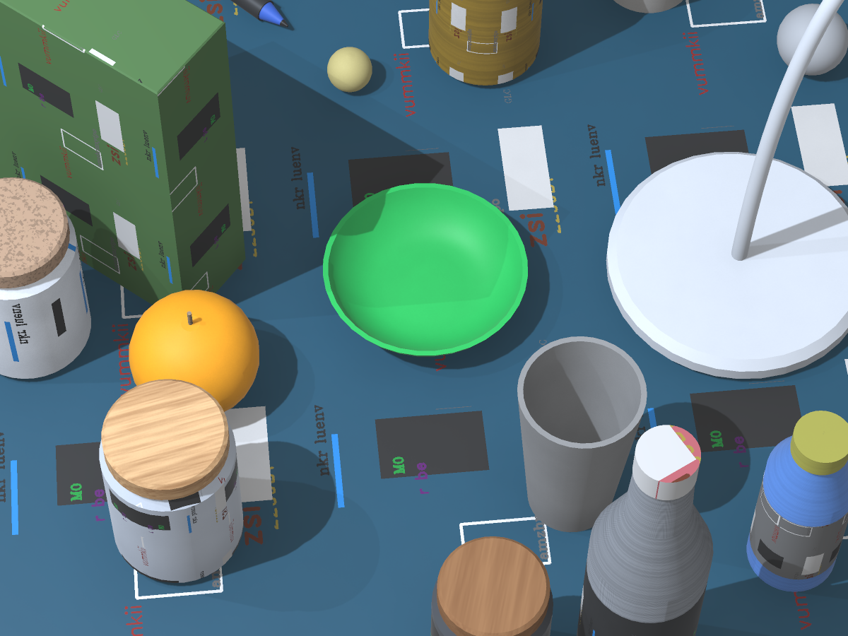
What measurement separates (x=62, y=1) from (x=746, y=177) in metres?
0.427

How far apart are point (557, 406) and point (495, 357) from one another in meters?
0.090

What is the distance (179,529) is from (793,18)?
499 millimetres

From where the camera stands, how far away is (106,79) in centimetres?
135.2

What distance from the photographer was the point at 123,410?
4.479 feet

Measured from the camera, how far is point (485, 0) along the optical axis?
60.38 inches

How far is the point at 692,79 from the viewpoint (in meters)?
1.614

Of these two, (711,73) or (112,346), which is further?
(711,73)

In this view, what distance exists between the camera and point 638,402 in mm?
1375

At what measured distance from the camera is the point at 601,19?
1.638m

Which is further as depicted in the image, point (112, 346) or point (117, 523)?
point (112, 346)

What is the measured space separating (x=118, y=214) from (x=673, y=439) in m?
0.389

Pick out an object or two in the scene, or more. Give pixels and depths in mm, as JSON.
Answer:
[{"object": "bowl", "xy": [425, 269], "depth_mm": 1536}, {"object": "jar", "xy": [172, 480], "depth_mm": 1344}]

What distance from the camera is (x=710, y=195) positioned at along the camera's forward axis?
5.078ft

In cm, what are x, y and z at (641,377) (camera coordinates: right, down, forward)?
(11.2, 3.1, 137.4)

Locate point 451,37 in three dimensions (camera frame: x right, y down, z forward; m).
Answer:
(0.016, -0.165, 1.575)

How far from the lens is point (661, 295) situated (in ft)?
4.960

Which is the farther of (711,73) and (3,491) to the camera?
(711,73)
